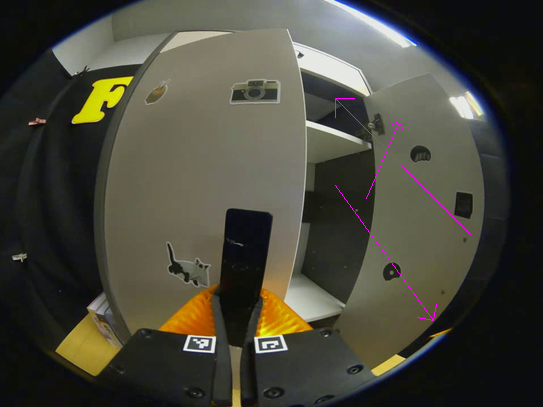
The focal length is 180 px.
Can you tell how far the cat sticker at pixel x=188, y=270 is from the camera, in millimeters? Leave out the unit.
136
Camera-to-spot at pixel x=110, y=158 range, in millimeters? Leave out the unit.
159
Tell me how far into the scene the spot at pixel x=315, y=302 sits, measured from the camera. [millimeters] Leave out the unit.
402
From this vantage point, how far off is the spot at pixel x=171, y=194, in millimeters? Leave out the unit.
139
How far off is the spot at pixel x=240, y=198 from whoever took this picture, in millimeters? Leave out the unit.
138
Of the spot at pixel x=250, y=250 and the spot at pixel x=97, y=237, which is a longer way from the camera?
spot at pixel x=97, y=237
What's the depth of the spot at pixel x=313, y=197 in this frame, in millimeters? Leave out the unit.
583
